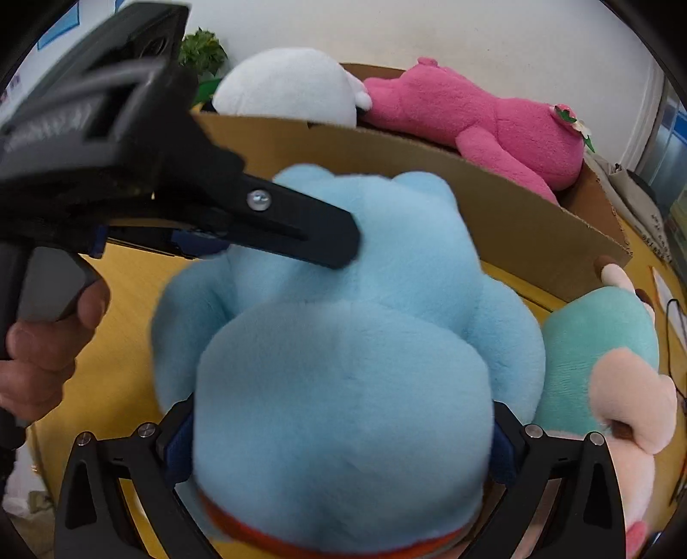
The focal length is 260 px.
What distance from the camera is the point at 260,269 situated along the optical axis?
0.107m

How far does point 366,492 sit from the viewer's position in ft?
0.199

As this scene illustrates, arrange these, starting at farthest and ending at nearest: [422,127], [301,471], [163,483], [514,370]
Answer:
[422,127]
[514,370]
[301,471]
[163,483]

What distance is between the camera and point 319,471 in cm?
6.4

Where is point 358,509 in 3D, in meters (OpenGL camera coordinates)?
(0.007, -0.064, -0.060)

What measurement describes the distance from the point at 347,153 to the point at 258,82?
0.385ft

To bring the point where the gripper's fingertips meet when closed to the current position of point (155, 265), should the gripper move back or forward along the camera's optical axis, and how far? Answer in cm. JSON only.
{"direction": "forward", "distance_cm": 7.4}

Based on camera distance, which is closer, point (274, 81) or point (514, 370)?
point (514, 370)

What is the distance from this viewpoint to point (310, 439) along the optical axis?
0.066 m

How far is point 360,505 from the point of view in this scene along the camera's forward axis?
2.37 inches

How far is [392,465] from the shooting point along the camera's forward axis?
6.2cm

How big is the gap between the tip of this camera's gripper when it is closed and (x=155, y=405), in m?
0.133

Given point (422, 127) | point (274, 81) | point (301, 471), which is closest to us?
point (301, 471)

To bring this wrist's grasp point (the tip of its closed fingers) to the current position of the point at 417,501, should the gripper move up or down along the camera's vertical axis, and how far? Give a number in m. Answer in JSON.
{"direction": "down", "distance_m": 0.025}

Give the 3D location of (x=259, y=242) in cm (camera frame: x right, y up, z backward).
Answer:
(-2.1, 1.4, -6.9)

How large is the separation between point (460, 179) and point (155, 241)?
0.190 metres

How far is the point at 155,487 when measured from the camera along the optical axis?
4.1 cm

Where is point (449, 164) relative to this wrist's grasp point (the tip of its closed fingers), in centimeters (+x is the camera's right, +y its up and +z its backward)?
(7.5, 12.4, -2.4)

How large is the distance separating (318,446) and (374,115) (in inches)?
15.21

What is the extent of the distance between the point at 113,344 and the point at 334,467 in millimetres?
211

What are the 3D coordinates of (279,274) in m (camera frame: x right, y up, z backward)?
(-0.022, 0.008, -0.101)

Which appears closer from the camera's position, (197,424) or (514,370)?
(197,424)

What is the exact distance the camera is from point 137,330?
0.170 m

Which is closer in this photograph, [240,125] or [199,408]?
[199,408]

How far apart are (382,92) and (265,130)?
202 millimetres

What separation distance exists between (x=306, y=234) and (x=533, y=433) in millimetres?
98

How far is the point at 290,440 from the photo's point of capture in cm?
6.7
